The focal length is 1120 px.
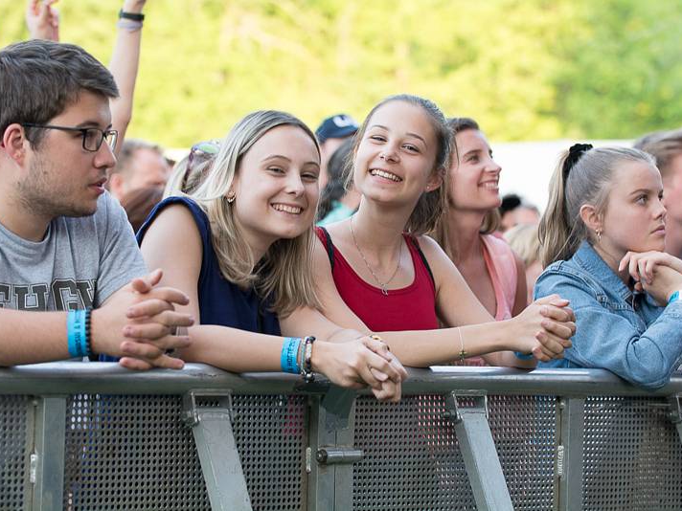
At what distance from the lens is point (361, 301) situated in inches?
157

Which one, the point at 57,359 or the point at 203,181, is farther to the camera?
the point at 203,181

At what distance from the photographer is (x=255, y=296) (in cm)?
365

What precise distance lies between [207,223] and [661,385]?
1.59 meters

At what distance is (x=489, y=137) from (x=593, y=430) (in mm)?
19214

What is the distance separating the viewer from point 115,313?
276 centimetres

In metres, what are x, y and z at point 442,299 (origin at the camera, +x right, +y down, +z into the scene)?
(0.38, 0.17, 4.25)

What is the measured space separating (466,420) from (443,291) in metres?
1.02

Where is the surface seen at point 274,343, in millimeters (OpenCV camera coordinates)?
(-183, 241, 3084)

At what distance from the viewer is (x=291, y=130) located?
3.78 metres

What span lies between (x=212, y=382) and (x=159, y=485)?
0.98 ft

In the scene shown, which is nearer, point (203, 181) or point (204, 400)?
point (204, 400)

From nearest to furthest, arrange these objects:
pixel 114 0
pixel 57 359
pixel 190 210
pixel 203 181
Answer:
1. pixel 57 359
2. pixel 190 210
3. pixel 203 181
4. pixel 114 0

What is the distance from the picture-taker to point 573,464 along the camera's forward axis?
3536mm

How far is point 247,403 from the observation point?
10.0ft

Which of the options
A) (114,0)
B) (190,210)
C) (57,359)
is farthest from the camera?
(114,0)

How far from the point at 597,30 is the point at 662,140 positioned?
56.0 feet

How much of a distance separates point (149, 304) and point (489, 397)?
118cm

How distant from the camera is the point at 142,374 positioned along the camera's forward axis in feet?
9.34

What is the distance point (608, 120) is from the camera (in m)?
23.0

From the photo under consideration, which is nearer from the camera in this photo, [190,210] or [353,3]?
[190,210]

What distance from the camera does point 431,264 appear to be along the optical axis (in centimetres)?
432

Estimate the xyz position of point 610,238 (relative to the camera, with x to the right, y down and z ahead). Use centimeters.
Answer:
(103, -6, 428)
